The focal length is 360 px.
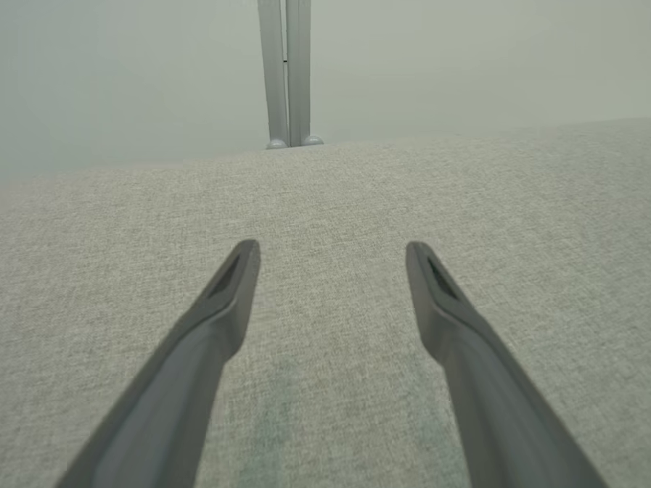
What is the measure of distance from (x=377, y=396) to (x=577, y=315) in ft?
0.329

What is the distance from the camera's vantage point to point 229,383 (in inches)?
5.10

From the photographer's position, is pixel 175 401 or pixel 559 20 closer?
pixel 175 401

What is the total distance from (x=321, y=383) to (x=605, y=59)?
946 mm

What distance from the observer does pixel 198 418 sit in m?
0.068

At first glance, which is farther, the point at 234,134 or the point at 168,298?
the point at 234,134

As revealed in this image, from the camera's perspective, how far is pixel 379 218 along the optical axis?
0.691ft

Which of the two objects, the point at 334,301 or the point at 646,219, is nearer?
the point at 334,301

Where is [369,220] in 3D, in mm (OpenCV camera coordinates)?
(26, -14, 209)

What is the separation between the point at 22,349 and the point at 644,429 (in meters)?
0.235

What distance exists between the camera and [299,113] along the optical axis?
0.605 metres

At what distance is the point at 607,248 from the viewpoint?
19.3cm

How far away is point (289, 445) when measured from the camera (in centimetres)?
11.5

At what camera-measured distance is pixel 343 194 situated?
0.766ft

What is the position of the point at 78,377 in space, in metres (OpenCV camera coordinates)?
(-0.092, 0.050, 0.130)

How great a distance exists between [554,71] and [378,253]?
2.506ft

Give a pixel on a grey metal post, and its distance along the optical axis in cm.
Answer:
(299, 64), 55.4 cm

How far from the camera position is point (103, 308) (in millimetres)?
155
